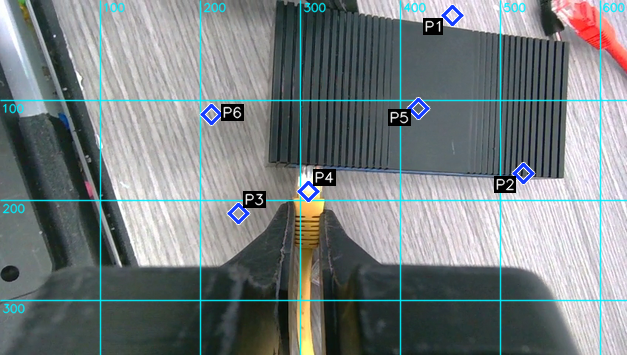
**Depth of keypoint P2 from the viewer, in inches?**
5.6 inches

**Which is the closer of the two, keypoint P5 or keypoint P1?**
keypoint P5

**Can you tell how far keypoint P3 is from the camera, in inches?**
5.9 inches

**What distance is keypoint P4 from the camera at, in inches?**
5.2 inches

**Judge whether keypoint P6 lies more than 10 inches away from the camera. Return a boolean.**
false

